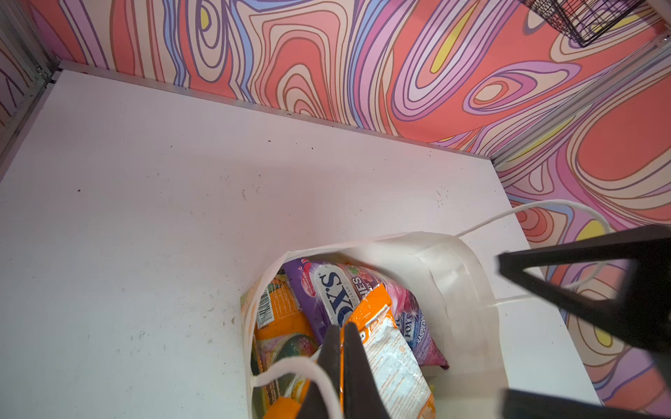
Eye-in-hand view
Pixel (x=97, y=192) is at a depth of 14 inches.
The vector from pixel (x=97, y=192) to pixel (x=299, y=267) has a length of 14 inches.
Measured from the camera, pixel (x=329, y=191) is 20 inches away.
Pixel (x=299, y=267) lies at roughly 10 inches from the camera.
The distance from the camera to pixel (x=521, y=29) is 20 inches.
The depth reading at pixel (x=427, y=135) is 29 inches.
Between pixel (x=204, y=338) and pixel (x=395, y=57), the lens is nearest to pixel (x=204, y=338).
